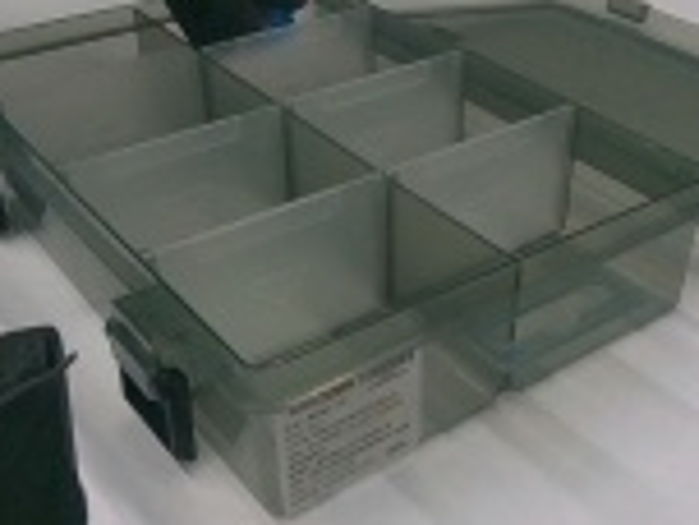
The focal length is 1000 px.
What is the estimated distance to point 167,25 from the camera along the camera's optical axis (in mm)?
344

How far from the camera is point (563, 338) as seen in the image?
9.36 inches

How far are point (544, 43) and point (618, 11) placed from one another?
49 millimetres

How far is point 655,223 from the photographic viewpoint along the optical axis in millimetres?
231

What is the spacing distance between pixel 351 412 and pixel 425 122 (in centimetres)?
13.3

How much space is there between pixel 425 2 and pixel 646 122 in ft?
0.44

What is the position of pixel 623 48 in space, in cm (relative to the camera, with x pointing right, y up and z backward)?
(11.2, 8.7, -40.2)

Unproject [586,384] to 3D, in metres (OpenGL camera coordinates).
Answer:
(0.058, -0.030, -0.239)

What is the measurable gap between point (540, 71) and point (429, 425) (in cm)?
20.4

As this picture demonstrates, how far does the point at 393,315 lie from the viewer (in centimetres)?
19.7

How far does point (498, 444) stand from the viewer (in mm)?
224

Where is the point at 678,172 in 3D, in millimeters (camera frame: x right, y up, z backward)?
(84, 23, -249)

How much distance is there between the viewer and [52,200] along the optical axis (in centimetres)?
25.3

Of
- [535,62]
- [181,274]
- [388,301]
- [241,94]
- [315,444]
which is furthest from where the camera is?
[535,62]

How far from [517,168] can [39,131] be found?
0.449 ft

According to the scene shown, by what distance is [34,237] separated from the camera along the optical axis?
300mm

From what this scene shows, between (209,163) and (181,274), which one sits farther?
(209,163)

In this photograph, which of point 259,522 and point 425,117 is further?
point 425,117

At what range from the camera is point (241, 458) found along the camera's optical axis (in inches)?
8.26

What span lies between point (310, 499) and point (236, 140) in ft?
0.36

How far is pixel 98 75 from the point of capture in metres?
0.30

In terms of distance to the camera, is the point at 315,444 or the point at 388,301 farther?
the point at 388,301

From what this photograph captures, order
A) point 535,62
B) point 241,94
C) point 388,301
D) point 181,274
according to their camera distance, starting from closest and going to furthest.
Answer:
point 181,274 → point 388,301 → point 241,94 → point 535,62
